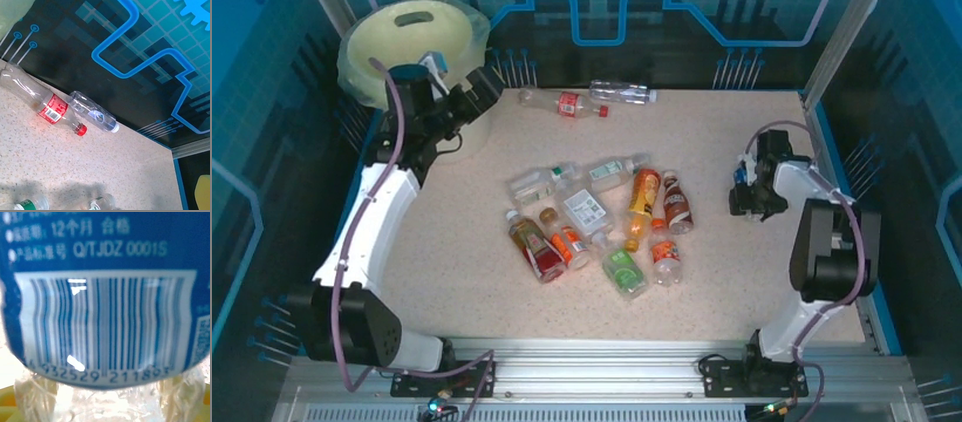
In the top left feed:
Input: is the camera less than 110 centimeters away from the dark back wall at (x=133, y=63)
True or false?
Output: true
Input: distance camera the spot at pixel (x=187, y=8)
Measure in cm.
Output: 39.7
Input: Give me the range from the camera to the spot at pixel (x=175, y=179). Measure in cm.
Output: 83.7
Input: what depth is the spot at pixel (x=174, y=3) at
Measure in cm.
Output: 38.8
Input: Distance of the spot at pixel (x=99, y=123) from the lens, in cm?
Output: 59.5
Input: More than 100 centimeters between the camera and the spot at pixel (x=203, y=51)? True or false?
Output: false
